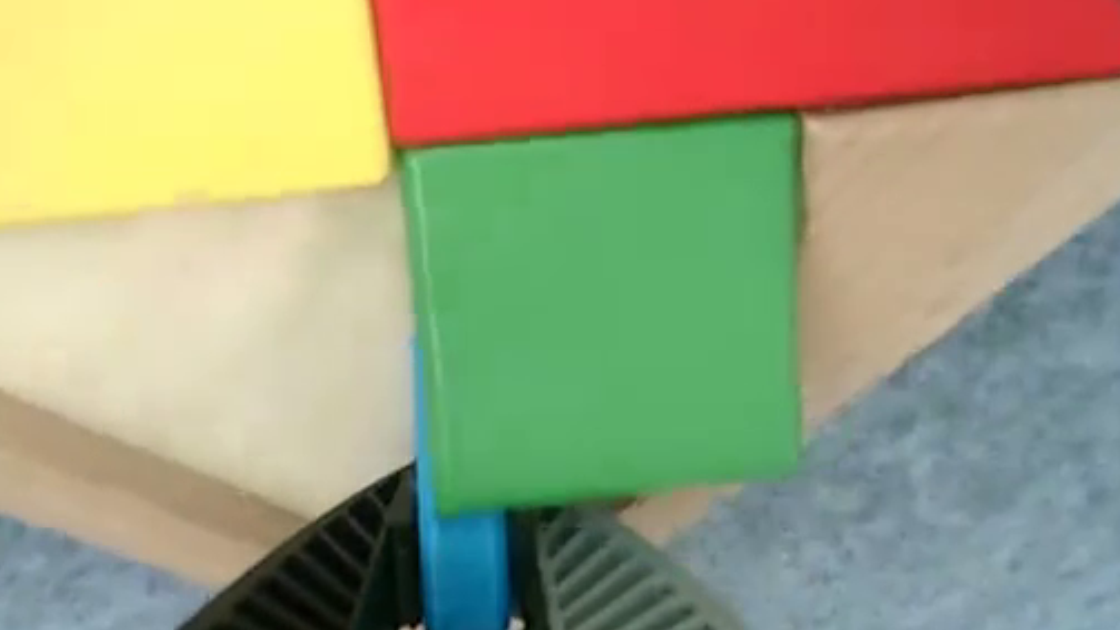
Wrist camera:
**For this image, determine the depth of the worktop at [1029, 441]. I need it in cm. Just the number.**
14.0

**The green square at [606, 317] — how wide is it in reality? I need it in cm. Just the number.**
3.6

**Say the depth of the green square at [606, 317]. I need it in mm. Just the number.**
95

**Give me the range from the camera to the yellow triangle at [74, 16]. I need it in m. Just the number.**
0.074

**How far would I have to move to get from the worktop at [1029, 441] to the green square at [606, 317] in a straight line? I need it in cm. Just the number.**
7.9

